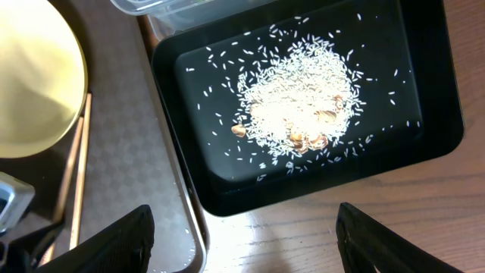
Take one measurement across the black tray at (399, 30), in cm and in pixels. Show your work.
True size ≈ 27.9 cm
Edges: (171, 131), (450, 52)
Size in pixels = √((450 − 171)² + (131 − 52)²) = 290 px
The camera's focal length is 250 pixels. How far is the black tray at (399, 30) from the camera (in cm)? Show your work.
Distance = focal length × true size / size in pixels = 250 × 27.9 / 290 = 24.1 cm
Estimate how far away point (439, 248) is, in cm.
30.3
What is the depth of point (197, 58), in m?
0.269
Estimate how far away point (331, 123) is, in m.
0.276
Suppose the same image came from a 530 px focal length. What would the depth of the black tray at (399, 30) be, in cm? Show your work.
Distance = focal length × true size / size in pixels = 530 × 27.9 / 290 = 51.0 cm
